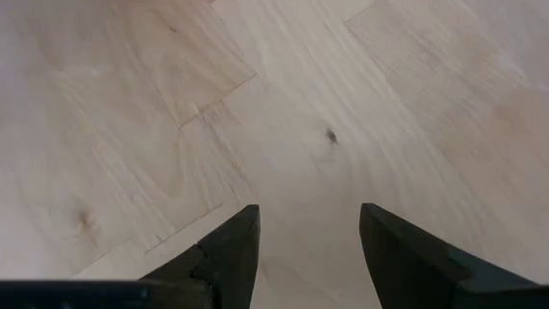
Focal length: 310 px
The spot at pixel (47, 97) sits 6.9 inches from the camera.
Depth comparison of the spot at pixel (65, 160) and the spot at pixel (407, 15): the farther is the spot at pixel (65, 160).
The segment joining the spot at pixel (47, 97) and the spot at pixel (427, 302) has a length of 7.9 inches.
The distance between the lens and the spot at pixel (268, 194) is 5.7 inches.
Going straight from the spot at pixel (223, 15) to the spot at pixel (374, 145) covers 3.9 inches.
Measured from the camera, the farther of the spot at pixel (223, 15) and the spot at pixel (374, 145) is the spot at pixel (223, 15).
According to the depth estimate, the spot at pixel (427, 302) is 2.6 inches from the camera.
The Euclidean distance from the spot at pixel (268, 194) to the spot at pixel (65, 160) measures 4.4 inches.
